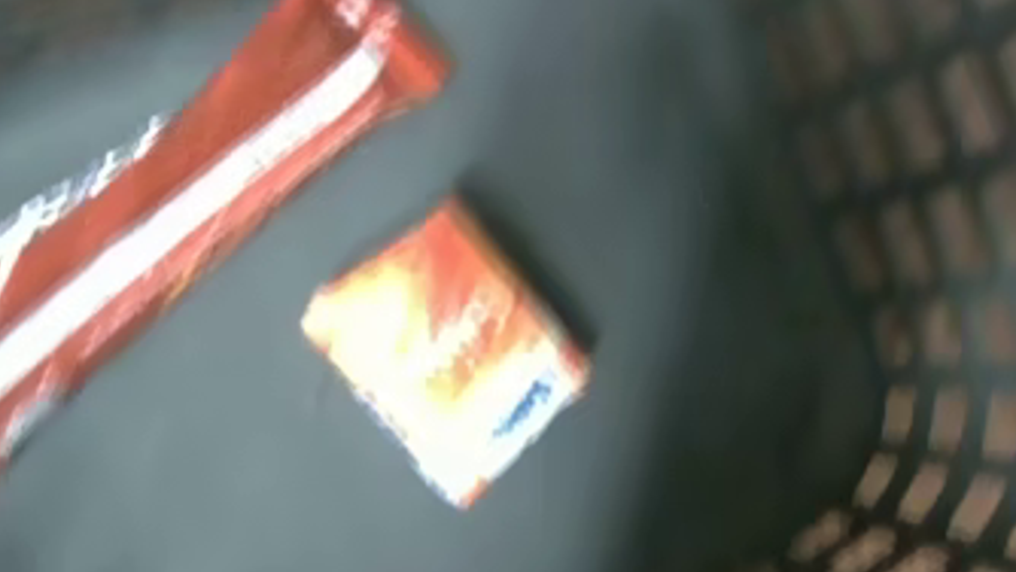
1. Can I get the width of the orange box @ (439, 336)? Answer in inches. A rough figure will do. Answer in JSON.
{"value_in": 3}
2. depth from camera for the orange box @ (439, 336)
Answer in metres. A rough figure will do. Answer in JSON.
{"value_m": 0.29}
